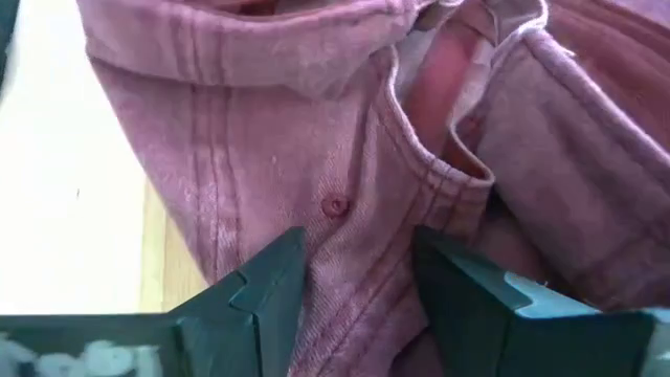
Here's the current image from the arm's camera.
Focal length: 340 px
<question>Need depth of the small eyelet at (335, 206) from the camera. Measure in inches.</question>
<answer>Around 4.2 inches</answer>
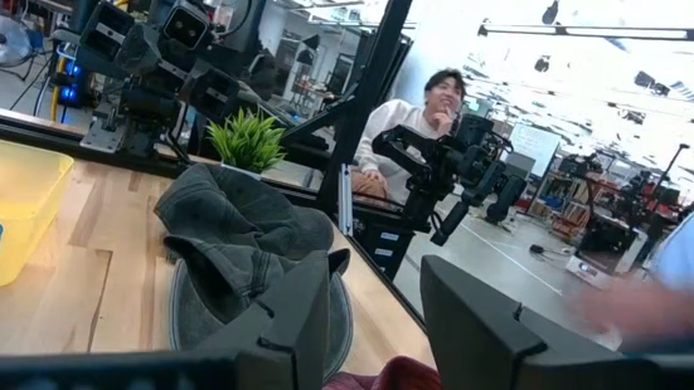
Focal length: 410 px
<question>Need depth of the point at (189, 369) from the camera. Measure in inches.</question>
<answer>Around 1.4 inches</answer>
